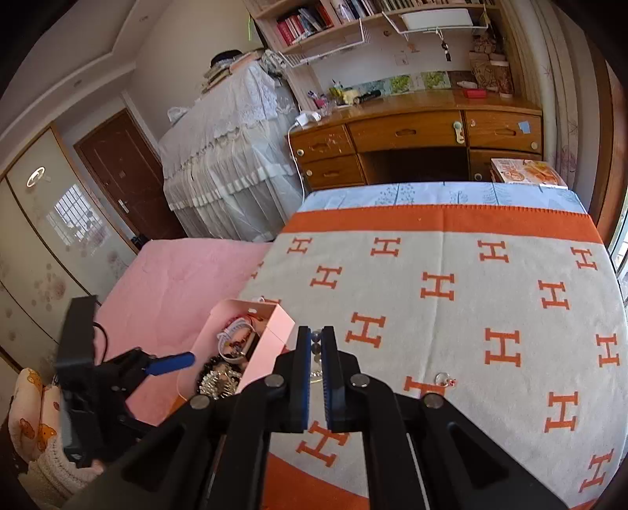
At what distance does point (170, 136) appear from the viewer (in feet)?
5.237

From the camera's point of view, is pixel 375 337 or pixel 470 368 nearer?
pixel 470 368

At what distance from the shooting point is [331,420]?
2.52 inches

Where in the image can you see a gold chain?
[315,347]

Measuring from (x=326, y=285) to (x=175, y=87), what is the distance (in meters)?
2.594

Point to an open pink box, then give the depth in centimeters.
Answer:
[271, 345], 30.1 centimeters

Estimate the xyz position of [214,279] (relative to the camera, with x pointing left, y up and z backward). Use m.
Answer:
(0.346, -0.029, -0.775)

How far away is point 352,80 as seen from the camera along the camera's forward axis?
1.095 meters

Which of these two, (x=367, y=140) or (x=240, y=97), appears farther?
(x=240, y=97)

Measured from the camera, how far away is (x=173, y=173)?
5.658 feet

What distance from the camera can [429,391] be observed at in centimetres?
20.6

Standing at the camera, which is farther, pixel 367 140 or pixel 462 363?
pixel 367 140

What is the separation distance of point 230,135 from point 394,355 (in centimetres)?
141.3

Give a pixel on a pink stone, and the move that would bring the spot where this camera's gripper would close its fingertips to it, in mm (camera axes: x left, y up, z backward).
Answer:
[443, 379], offset (-133, -77, -79)

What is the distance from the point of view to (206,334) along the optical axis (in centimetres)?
35.1

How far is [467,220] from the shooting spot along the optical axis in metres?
0.335

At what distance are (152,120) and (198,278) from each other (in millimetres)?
2754

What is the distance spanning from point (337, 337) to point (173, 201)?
2264 mm

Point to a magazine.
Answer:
(525, 171)

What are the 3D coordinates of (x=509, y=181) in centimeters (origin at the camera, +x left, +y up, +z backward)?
(-54.7, 25.3, -47.6)

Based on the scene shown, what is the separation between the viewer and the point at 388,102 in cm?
88.7
